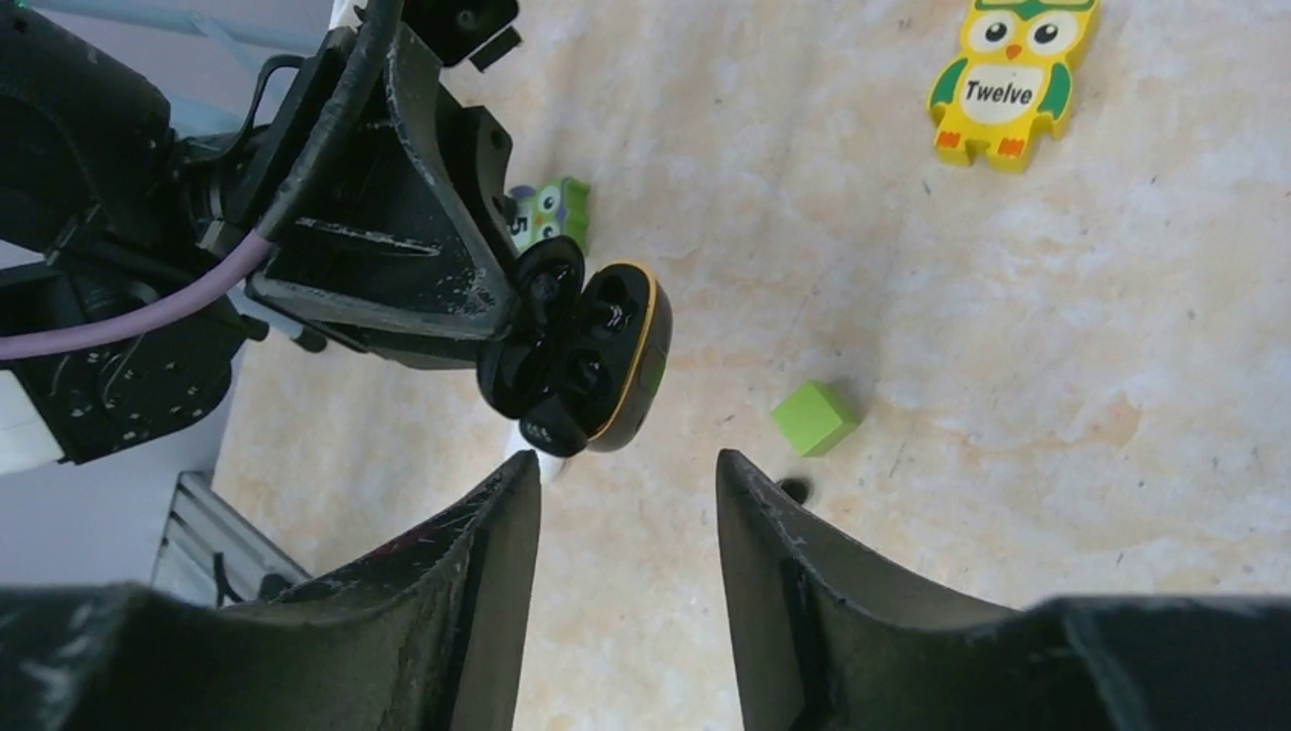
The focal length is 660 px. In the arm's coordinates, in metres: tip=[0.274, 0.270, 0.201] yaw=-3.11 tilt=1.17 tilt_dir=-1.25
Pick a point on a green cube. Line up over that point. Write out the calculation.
Green cube: pixel (813, 418)
Where the gripper would land: (863, 486)
Offset right in the image ≈ -0.013 m
Offset up in the image ≈ 0.029 m
Image right, in the arm's axes = (cos(yaw), sin(yaw)) = (cos(-3.11), sin(-3.11)) = (-1.000, -0.032)
Image up, in the arm's axes = (-sin(yaw), cos(yaw)) = (0.032, -1.000)
Move = offset right × image right + offset up × image up = -0.013 × (-1.000, -0.032) + 0.029 × (0.032, -1.000) = (0.014, -0.029) m
Goal = tip + move = (0.274, 0.270) + (0.014, -0.029) = (0.288, 0.241) m
Distance to move = √(0.014² + (-0.029)²) = 0.032 m
Lined up already (within 0.02 m)? 0.032 ≥ 0.02, so no
